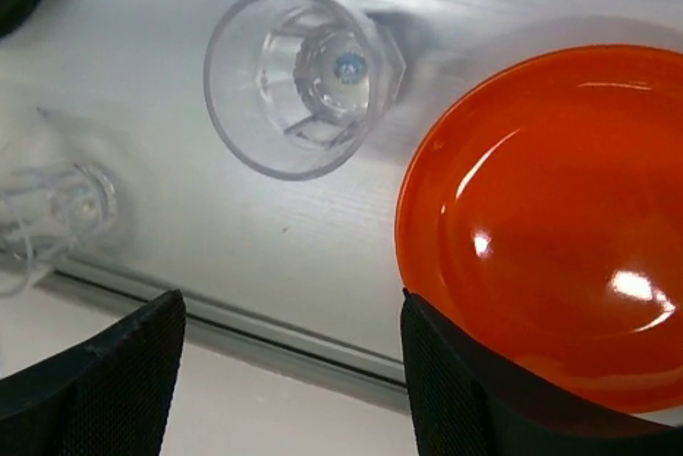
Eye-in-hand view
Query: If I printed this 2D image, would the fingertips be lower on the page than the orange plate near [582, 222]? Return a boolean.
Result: True
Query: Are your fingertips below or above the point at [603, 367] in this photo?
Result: Above
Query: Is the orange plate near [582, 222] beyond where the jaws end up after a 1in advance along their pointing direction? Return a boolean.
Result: True
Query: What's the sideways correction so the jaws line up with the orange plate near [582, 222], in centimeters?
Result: right: 11.4
